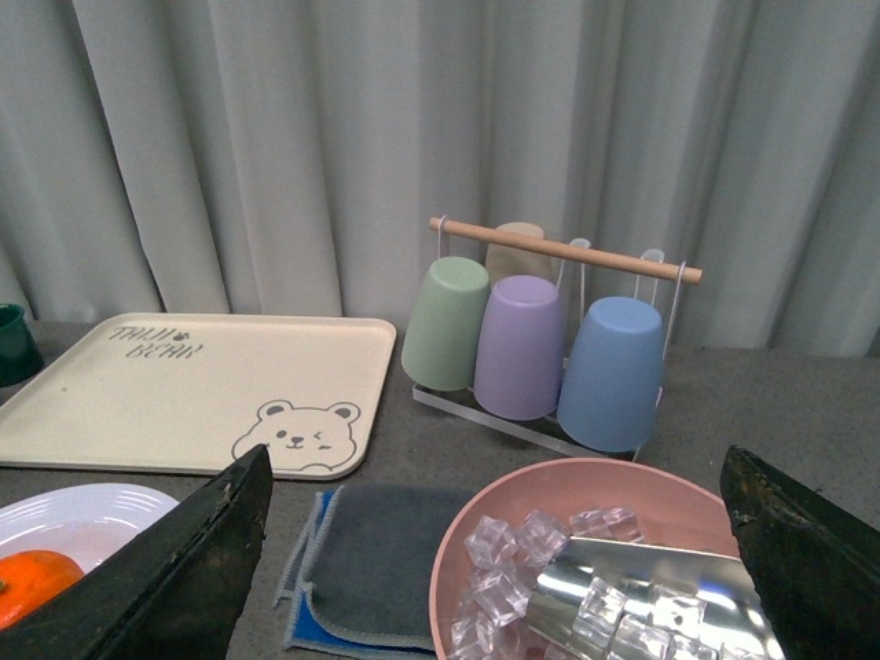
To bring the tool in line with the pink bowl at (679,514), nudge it right.
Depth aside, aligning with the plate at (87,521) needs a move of 28 cm left and 27 cm down.
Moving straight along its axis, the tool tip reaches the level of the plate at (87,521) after 22 cm.
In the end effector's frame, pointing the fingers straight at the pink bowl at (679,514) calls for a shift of 14 cm right and 20 cm down.
